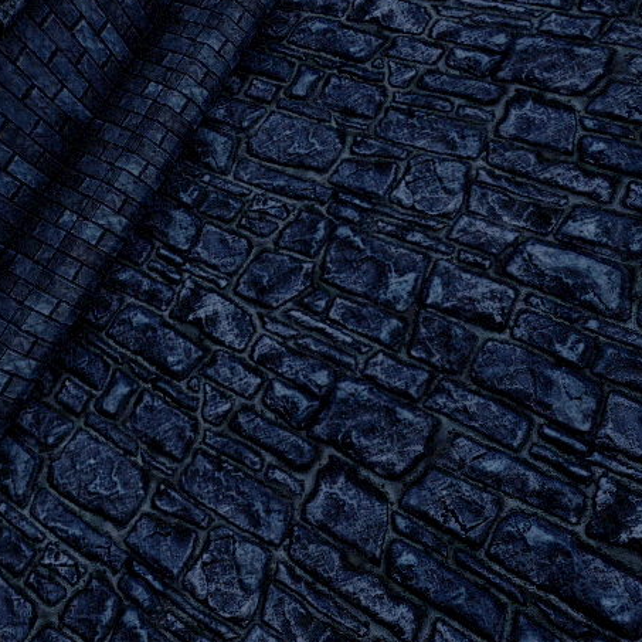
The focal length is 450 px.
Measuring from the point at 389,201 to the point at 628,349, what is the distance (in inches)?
82.3

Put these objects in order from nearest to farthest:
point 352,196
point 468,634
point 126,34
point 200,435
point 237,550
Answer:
1. point 468,634
2. point 237,550
3. point 200,435
4. point 352,196
5. point 126,34

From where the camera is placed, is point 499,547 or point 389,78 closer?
point 499,547

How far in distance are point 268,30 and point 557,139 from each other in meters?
3.09

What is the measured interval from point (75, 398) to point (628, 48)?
18.4ft

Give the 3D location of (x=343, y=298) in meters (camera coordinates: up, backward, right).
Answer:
(0.19, -3.74, 0.18)

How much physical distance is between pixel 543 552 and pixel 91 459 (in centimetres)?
348

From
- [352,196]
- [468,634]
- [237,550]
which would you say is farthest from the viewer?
[352,196]

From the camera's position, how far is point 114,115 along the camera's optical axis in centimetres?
433

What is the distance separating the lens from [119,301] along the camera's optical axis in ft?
13.6

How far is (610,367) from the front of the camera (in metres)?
3.22

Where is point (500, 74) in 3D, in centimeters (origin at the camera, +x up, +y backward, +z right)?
(218, -400, 159)

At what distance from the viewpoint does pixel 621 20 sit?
12.8 ft

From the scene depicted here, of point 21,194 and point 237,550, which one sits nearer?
point 237,550

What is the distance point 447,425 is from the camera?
10.9 ft

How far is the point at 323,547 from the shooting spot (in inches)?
129

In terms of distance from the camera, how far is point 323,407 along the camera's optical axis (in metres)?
3.53

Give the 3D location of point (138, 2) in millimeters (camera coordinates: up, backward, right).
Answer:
(3062, -4236, -1759)

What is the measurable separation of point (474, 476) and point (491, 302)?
128 cm

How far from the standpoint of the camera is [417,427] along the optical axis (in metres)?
3.36

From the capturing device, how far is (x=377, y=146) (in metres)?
4.05

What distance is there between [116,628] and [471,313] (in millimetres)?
3557

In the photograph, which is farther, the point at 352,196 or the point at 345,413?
the point at 352,196
